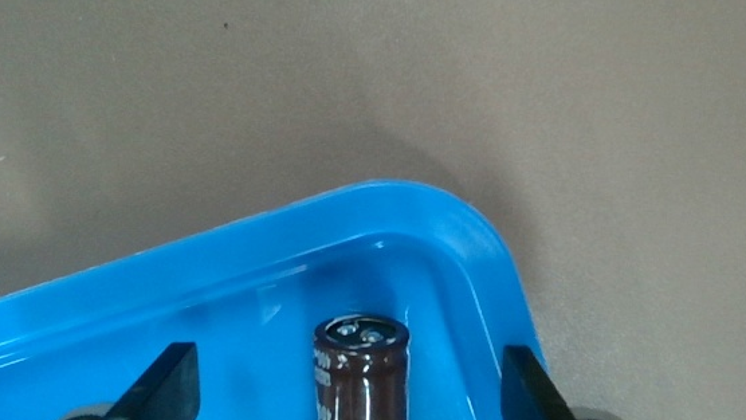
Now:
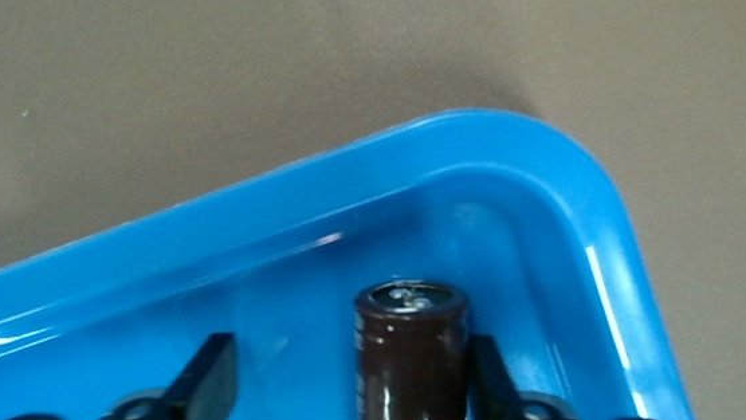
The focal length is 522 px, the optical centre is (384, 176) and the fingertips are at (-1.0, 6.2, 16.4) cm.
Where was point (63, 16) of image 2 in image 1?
[38, 73]
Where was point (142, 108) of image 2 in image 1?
[110, 157]
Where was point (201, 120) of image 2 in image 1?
[163, 169]
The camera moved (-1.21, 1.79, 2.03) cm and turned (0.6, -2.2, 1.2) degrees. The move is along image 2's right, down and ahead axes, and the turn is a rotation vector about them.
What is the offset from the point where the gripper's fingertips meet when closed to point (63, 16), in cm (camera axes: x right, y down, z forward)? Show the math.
In image 1: (38, 73)
Lens distortion: small
With the camera's turn undone = (38, 73) rotated by (-0.6, 2.2, -1.2) degrees = (65, 88)
Disparity in y = 88 − 16 = 72 px
Pixels from centre = 88 − 176 = -88 px
Depth = (focal length × move down − pixels from centre × move ahead) ÷ disparity = (522 × 1.79 − (-88) × 2.03) ÷ 72 = (934.38 − (-178.64)) ÷ 72 = 1113.02 ÷ 72 = 15.5 cm
Right of the camera ≈ -9.7 cm
Down from the camera ≈ -4.8 cm
From the fingertips = (right, down, depth) − fingertips = (-9.7, -4.8, 15.5) − (-1.0, 6.2, 16.4) = (-8.7, -11.0, -0.9) cm
Would closing now pinch that exact spot? no
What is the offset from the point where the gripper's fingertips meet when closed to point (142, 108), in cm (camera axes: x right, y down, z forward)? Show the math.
In image 1: (110, 157)
Lens distortion: small
With the camera's turn undone = (110, 157) rotated by (-0.6, 2.2, -1.2) degrees = (135, 168)
Disparity in y = 168 − 108 = 60 px
Pixels from centre = 168 − 176 = -8 px
Depth = (focal length × move down − pixels from centre × move ahead) ÷ disparity = (522 × 1.79 − (-8) × 2.03) ÷ 60 = (934.38 − (-16.24)) ÷ 60 = 950.62 ÷ 60 = 15.8 cm
Right of the camera = (x − centre x) × depth ÷ focal length = (142 − 384) × 15.8 ÷ 522 = -7.3 cm
Down from the camera = (y − centre y) × depth ÷ focal length = (108 − 176) × 15.8 ÷ 522 = -2.1 cm
From the fingertips = (right, down, depth) − fingertips = (-7.3, -2.1, 15.8) − (-1.0, 6.2, 16.4) = (-6.3, -8.3, -0.6) cm
Would closing now pinch that exact spot? no
